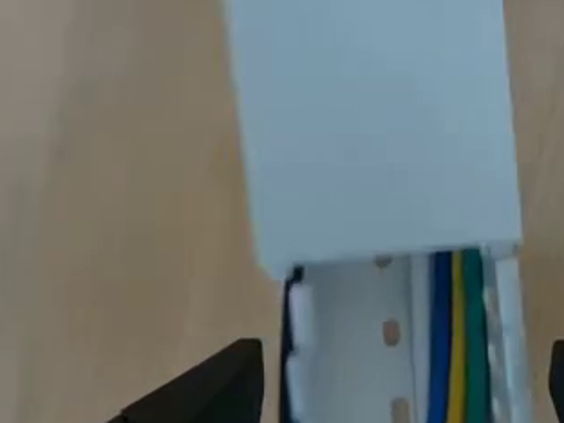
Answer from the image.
**If you measured straight from the spot at pixel x=530, y=326 to the flat white cover at x=371, y=94 with a ruler, what would you get (mm)?**
87 millimeters.

**If you measured straight from the spot at pixel x=15, y=118 to the spot at pixel x=393, y=422 with a ruler, what would you get (mm)?**
127 millimeters.

**If you measured straight from the spot at pixel x=465, y=174 to the spot at pixel x=31, y=376 with a ruler, what would you get (mm)?**
132 millimeters.

